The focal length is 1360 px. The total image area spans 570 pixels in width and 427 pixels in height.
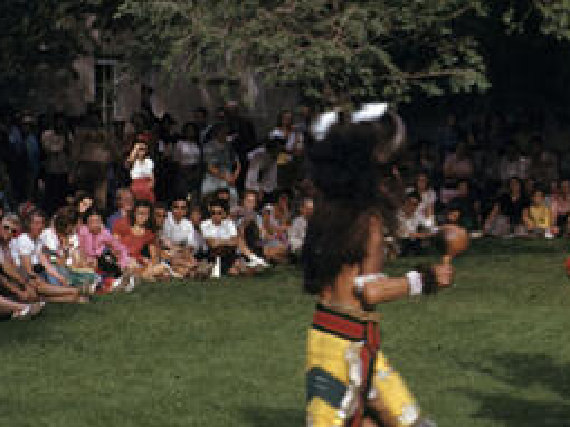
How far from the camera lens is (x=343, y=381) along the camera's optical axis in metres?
6.64

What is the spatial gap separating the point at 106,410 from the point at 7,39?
1077cm

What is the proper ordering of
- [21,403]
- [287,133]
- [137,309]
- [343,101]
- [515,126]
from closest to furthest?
[21,403] → [137,309] → [343,101] → [287,133] → [515,126]

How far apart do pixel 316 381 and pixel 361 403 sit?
0.24 metres

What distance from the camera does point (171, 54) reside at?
56.1ft

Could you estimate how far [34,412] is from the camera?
9983 millimetres

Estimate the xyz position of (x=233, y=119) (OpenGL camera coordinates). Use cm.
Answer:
(-81, 149, -2171)

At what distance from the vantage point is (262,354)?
473 inches

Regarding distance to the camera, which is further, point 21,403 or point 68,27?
point 68,27

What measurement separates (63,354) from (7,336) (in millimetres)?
1255

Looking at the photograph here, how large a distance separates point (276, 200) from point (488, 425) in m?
10.9

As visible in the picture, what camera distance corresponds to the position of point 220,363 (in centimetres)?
1164

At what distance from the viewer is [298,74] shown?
16.8 meters

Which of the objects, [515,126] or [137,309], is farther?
[515,126]

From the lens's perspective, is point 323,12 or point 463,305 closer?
point 463,305

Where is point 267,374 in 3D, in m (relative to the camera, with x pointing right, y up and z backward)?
(-0.14, -1.30, -11.11)

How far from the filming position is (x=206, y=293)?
15927mm

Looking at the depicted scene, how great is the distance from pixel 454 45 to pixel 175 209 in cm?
425

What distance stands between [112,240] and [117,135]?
5679 millimetres

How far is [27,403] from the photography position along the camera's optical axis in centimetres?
1030

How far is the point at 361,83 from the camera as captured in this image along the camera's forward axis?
58.6ft

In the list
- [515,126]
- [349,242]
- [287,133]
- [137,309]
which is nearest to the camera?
[349,242]

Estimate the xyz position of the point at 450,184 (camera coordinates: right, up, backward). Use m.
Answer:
(2.87, 0.50, -23.53)
